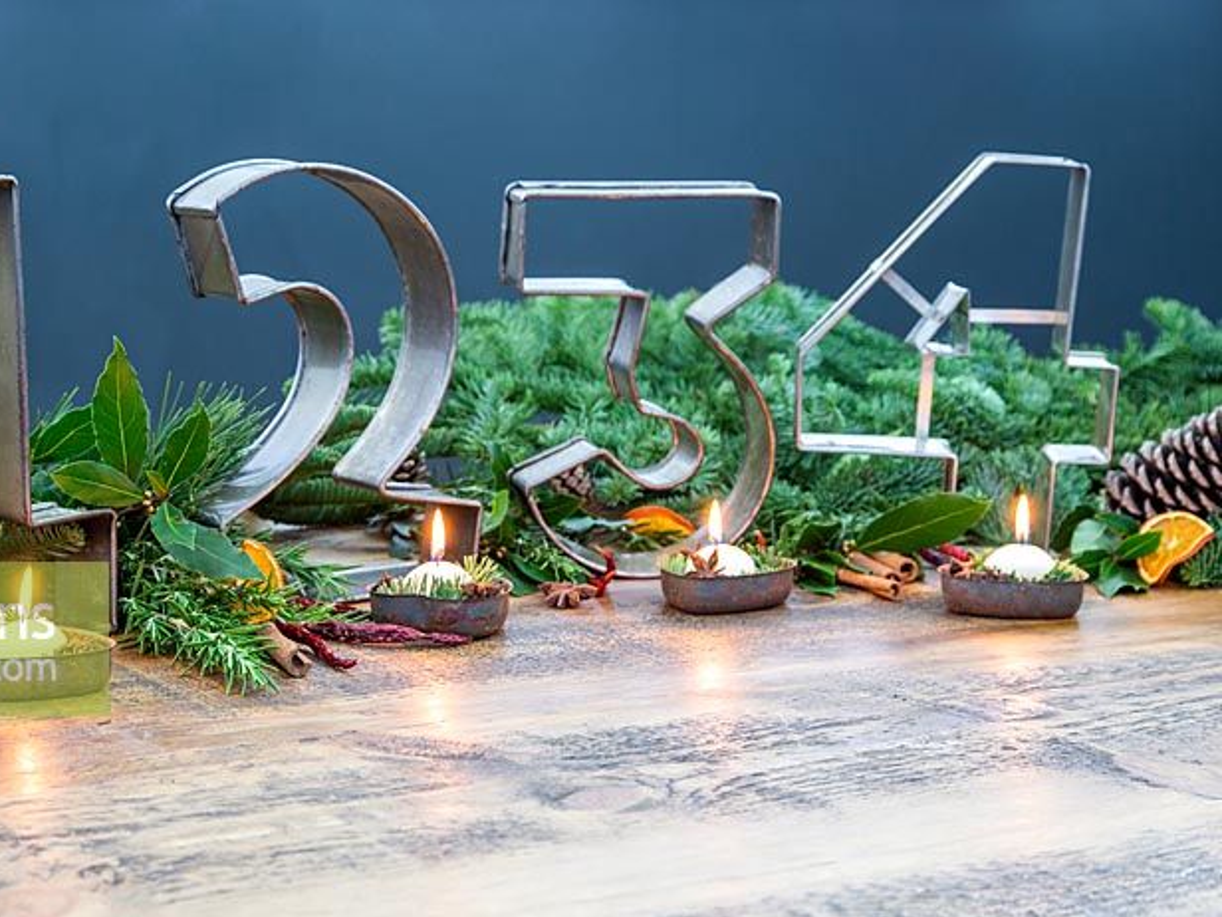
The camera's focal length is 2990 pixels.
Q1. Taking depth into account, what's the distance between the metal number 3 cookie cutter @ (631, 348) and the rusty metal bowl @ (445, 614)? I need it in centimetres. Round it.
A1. around 25cm

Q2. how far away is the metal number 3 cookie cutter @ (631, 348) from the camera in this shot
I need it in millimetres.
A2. around 1837mm

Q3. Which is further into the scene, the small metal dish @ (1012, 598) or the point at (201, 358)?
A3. the point at (201, 358)

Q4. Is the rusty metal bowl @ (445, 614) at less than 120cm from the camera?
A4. no

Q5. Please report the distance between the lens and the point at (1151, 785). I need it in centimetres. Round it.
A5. around 143cm

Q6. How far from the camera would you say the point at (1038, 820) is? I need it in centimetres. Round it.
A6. around 138cm

